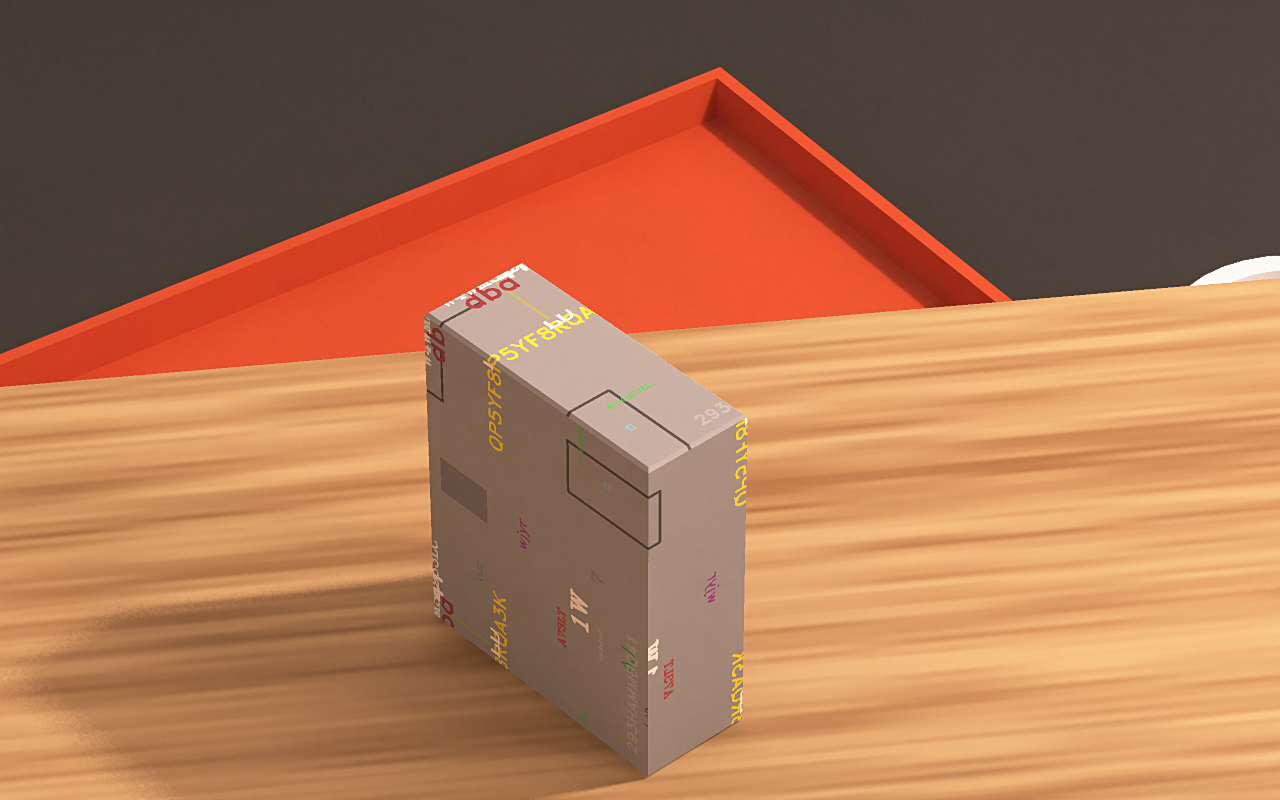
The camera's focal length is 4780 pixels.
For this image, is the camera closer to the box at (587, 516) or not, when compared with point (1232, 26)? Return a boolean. true
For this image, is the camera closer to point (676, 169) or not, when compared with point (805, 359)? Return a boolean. false
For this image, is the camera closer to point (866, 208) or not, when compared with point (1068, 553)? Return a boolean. false
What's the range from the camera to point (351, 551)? 1116 millimeters or so.
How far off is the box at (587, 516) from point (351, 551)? Straight line: 106 millimeters.
